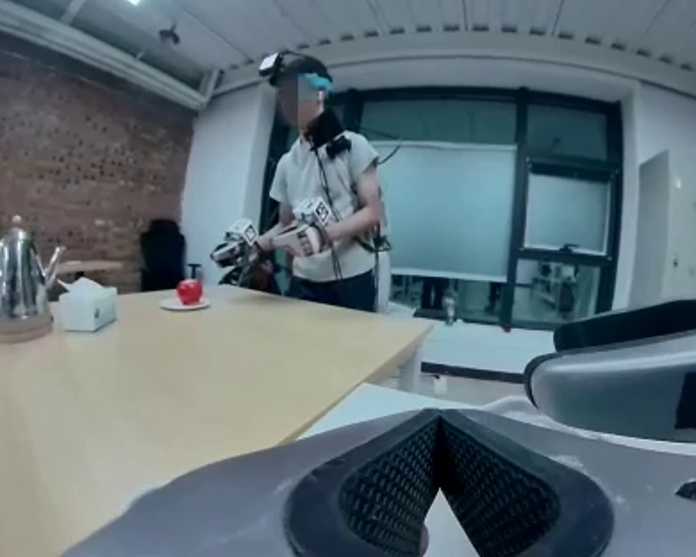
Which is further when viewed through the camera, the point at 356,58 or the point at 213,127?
the point at 213,127

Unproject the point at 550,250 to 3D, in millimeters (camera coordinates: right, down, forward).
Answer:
(1643, -234, 1796)

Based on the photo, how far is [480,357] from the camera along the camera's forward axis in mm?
1860

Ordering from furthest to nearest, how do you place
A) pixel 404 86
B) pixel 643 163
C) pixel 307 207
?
pixel 404 86 > pixel 643 163 > pixel 307 207

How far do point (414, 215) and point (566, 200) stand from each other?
1.37m

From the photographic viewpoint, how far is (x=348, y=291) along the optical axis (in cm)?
105.7

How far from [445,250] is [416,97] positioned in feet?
5.01

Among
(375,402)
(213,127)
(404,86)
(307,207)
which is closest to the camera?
(375,402)

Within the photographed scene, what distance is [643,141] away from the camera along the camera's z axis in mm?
1127

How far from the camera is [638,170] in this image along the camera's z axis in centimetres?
117.5

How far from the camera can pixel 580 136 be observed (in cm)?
162.6

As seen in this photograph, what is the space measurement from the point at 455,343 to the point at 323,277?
136.6 cm

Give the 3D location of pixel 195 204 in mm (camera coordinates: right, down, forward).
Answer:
(-1782, -819, 3064)

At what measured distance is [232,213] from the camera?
9.133 feet

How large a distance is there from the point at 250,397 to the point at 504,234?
7.323 feet

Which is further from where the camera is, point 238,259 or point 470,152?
point 470,152

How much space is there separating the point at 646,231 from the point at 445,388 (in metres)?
1.86

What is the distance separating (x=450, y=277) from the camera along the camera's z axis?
87.71 inches

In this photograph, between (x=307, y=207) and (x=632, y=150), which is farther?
(x=632, y=150)

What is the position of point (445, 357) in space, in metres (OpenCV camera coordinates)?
(0.740, 0.640, 1.986)

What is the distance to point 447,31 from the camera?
1.66 meters

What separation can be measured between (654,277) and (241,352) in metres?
2.16

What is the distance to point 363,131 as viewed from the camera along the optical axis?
8.347ft
